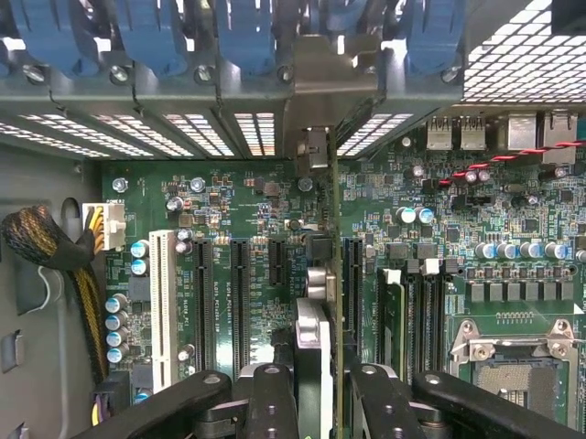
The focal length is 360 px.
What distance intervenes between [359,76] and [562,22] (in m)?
0.04

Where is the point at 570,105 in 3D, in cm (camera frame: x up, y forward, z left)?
(5.5, 16.4, -12.8)

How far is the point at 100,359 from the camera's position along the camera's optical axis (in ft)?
0.64

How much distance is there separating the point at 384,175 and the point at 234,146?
8.7 centimetres

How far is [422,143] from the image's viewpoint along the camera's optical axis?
0.20 m

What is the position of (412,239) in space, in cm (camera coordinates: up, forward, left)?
(-0.9, 20.2, -6.8)

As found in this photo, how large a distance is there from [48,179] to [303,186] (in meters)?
0.12

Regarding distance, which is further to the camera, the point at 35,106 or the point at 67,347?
the point at 67,347

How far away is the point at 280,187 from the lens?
0.20 m

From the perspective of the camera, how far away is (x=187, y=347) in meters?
0.20

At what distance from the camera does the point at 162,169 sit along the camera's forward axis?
19.7 cm

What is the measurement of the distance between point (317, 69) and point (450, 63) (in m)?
0.03

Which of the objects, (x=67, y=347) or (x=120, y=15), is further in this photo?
(x=67, y=347)

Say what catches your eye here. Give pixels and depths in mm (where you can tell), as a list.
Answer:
- gpu [314, 337]
- CPU socket [508, 365]: 205 mm
- green motherboard [229, 209]: 198 mm

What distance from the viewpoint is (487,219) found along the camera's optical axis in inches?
8.02

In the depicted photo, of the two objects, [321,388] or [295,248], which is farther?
[295,248]

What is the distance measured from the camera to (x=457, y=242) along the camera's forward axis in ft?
0.67

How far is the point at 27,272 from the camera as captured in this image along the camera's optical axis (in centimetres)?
14.7
